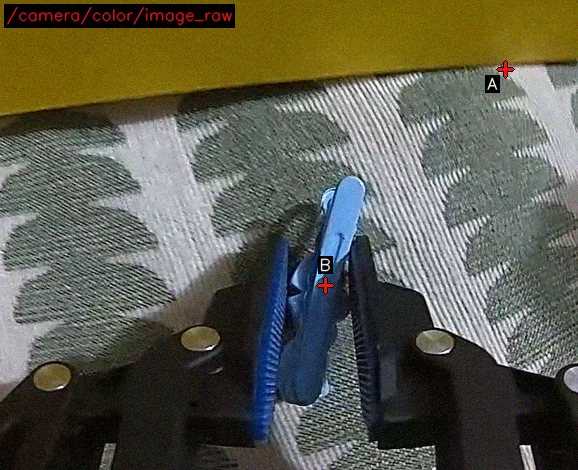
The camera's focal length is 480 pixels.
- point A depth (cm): 14.5
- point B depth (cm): 11.2
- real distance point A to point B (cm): 9.9
